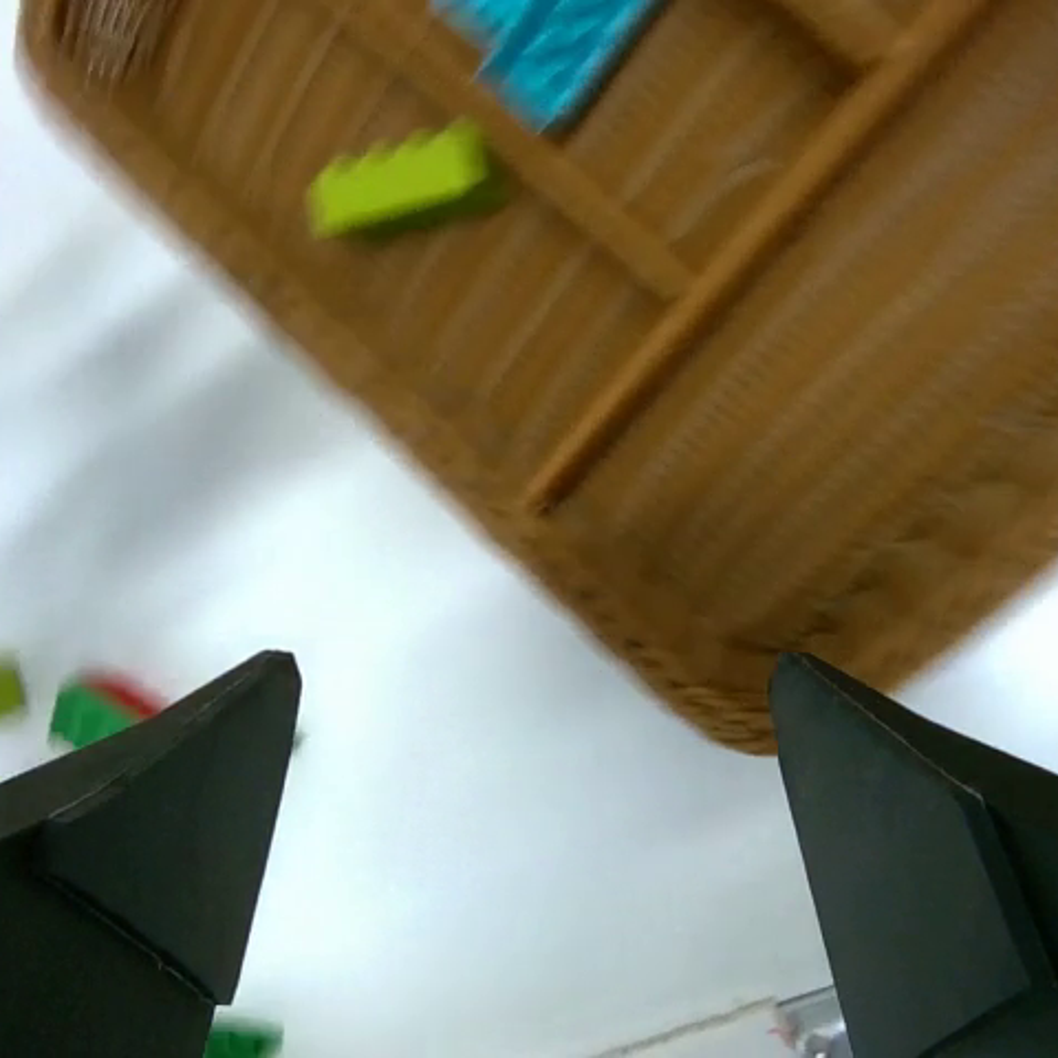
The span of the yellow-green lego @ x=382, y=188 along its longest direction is 7.0 centimetres.
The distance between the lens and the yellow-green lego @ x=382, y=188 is 31.0 centimetres.
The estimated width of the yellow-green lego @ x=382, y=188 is 2.6 centimetres.
